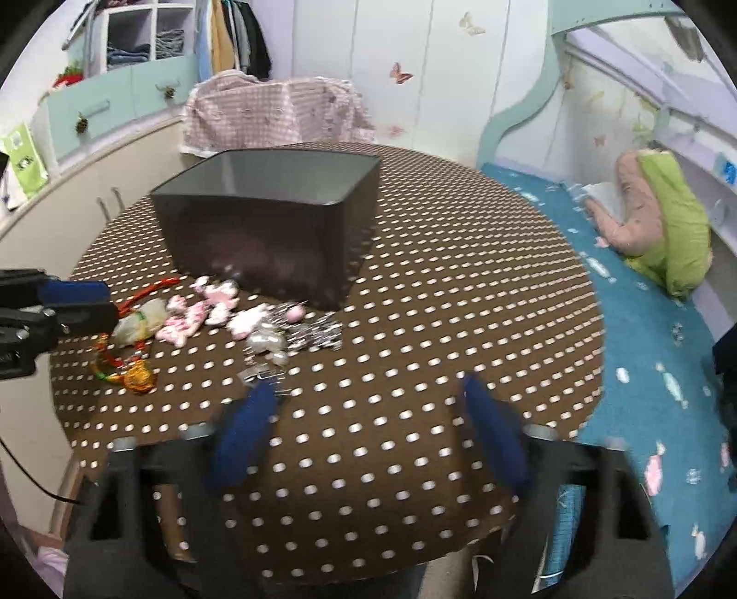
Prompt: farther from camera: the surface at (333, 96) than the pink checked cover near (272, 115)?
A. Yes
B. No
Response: A

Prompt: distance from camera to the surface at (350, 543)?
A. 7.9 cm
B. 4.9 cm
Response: A

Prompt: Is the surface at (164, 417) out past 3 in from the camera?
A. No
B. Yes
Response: B

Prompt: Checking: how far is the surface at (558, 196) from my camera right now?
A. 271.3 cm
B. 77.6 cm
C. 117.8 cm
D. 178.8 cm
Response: C

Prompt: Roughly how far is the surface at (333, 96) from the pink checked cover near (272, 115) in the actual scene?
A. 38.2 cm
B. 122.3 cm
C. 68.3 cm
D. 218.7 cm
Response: A

